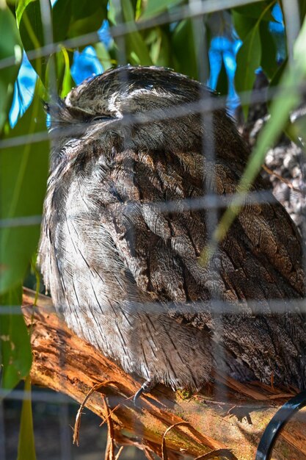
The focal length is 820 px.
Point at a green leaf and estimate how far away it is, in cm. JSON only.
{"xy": [248, 64], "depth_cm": 62.7}
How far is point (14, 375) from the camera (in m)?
0.541
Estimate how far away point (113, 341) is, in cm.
58.4
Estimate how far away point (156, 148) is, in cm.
59.4
